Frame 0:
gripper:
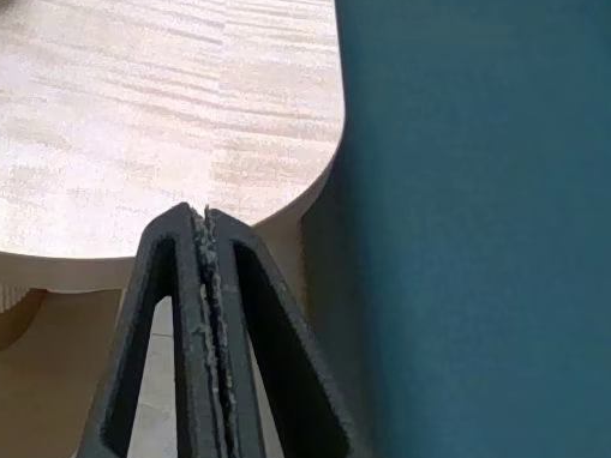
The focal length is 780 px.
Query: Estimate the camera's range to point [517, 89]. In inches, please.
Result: roughly 43.3 in
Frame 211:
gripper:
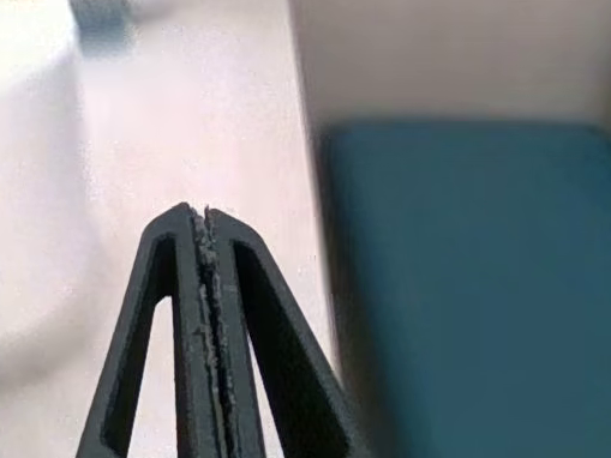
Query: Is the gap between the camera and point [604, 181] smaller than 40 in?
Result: no
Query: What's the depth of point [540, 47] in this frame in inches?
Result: roughly 61.1 in
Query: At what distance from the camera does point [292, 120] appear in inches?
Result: roughly 35.2 in
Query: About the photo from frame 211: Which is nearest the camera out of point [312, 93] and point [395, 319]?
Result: point [395, 319]
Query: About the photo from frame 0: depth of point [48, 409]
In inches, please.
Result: roughly 39.7 in
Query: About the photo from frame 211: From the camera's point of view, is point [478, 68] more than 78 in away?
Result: no
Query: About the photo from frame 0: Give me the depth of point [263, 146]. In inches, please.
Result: roughly 15.6 in
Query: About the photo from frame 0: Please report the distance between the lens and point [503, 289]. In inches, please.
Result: roughly 32.4 in
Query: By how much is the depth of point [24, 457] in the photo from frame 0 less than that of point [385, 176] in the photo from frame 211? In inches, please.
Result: 17.7 in
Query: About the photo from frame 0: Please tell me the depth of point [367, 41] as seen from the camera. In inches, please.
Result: roughly 43.8 in
